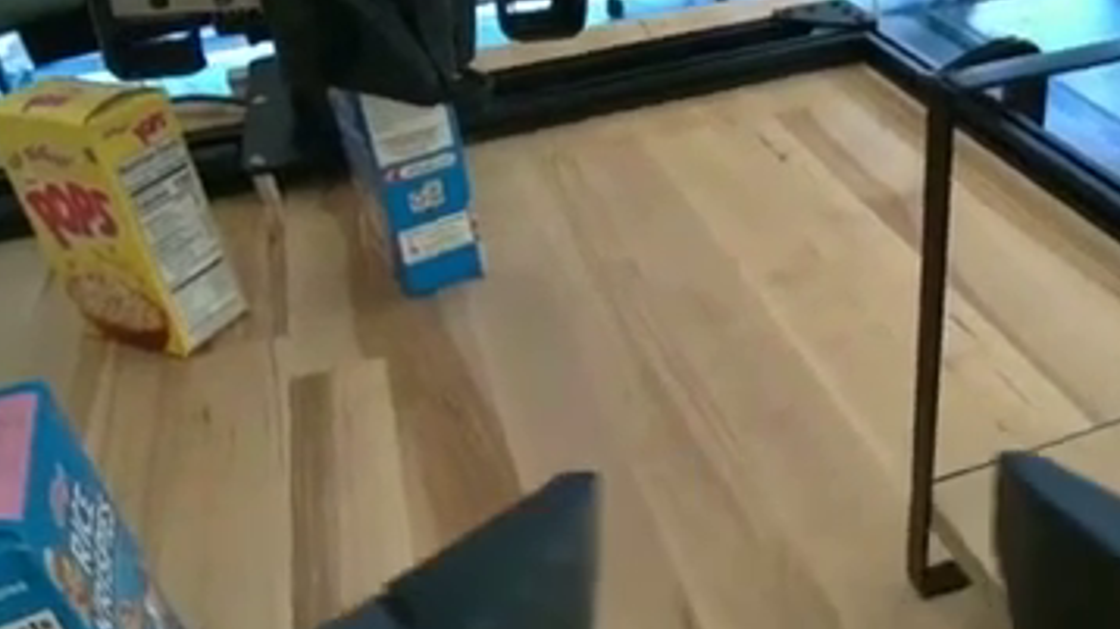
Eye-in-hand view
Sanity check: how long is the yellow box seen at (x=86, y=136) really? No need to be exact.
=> It's 0.13 metres long.
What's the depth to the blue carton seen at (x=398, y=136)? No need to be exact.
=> Close to 0.48 metres.
